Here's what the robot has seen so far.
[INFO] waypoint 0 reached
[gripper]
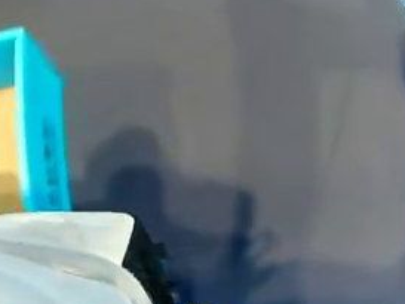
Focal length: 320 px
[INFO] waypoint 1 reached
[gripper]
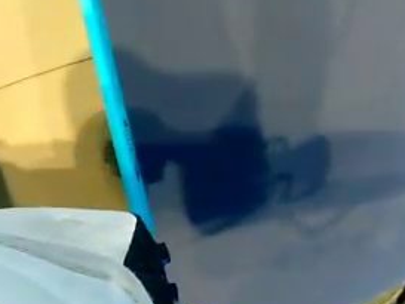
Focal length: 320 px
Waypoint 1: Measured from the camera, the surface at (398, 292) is 147.8 cm away.
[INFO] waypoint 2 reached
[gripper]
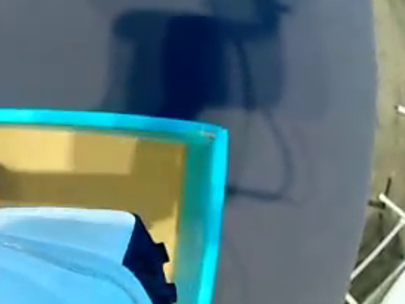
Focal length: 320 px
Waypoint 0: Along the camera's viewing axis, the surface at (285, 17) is 44.3 cm out.
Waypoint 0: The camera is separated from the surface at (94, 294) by 7.3 cm.
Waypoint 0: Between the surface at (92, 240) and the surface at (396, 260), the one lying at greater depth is the surface at (396, 260).
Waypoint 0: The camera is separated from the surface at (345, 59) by 45.8 cm.
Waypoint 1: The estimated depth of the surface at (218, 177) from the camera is 37.6 cm.
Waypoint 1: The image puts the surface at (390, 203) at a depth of 44.1 cm.
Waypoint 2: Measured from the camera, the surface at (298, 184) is 34.4 cm away.
